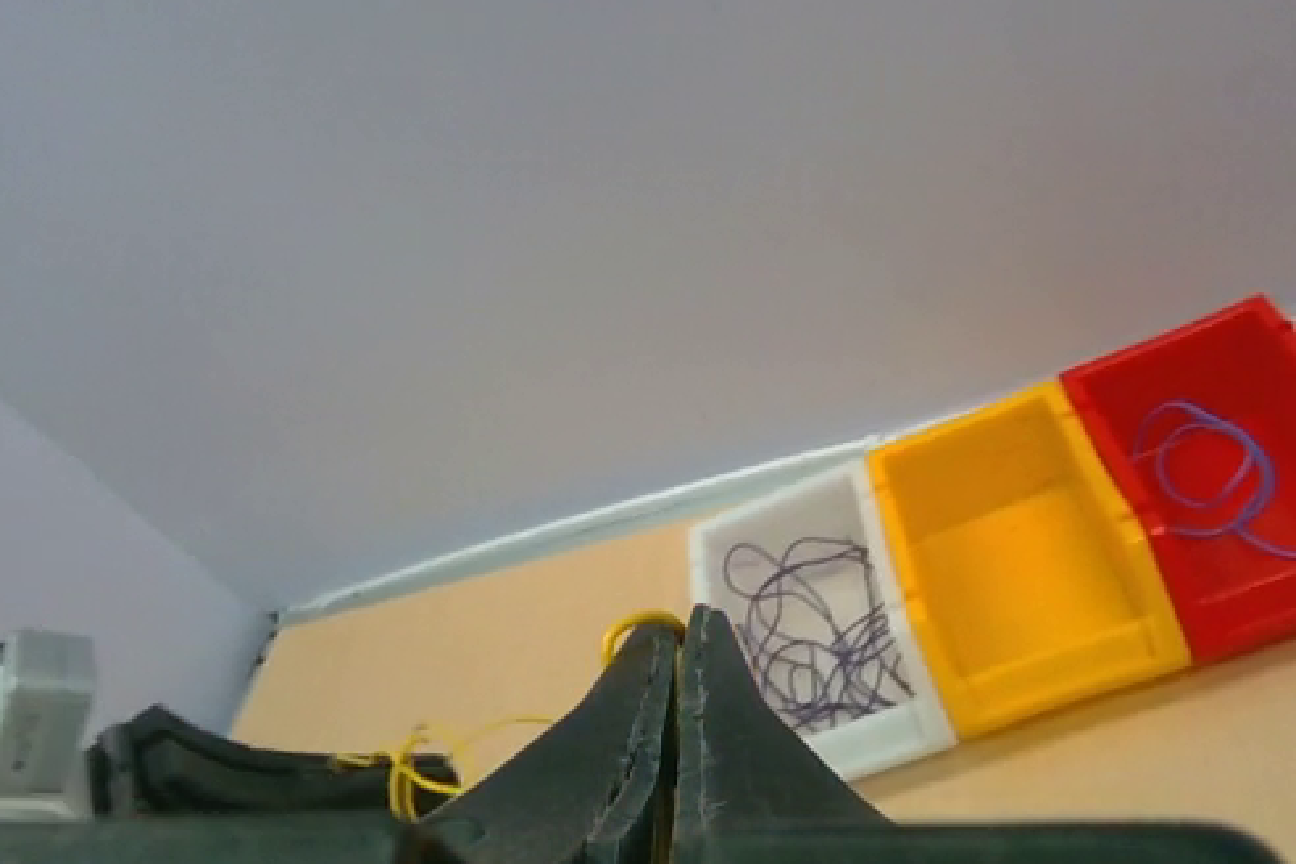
- Suppose the arm on whichever side of the frame is closer handles the white plastic bin located at <865, 709>. Is that the right-side arm?
- Yes
- If the yellow plastic bin located at <1036, 596> must leave the photo by the nearest side, which way does it travel, right or left?
- Right
